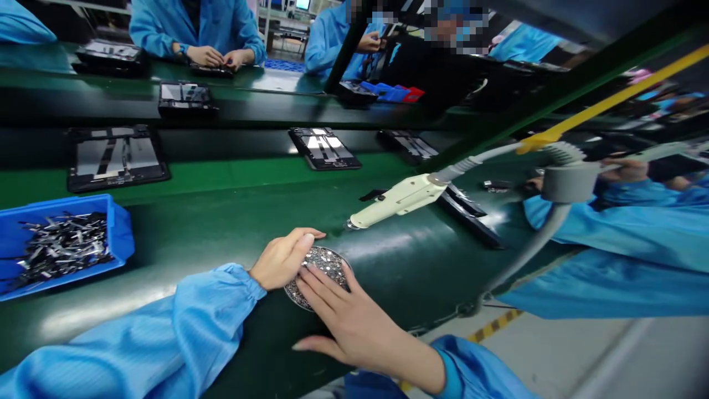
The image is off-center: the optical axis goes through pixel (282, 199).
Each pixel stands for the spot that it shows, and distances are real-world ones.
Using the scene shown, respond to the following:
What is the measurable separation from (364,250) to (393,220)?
5.34 inches

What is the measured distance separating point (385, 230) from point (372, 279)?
5.47 inches

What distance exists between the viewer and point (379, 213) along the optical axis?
25.5cm

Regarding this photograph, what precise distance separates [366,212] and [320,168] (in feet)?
0.77

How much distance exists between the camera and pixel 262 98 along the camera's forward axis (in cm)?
74.3

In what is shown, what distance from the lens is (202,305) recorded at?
0.601 ft

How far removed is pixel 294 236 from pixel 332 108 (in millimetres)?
901

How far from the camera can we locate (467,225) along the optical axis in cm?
42.2

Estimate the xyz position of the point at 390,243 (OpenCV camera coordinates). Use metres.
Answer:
(0.218, 0.117, 0.352)

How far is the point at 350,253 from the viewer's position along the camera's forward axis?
0.32 m

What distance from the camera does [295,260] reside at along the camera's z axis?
22.2 cm

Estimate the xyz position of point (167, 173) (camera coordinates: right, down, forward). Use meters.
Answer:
(-0.241, -0.073, 0.367)

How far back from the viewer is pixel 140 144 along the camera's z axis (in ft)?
1.33

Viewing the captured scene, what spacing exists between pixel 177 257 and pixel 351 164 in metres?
0.49

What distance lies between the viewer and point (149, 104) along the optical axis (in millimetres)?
493

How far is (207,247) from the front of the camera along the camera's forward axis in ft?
0.93

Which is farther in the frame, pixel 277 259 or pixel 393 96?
pixel 393 96

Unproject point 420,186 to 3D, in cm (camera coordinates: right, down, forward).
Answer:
(15.1, -2.0, 19.1)

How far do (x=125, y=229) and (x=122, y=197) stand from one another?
0.10 meters
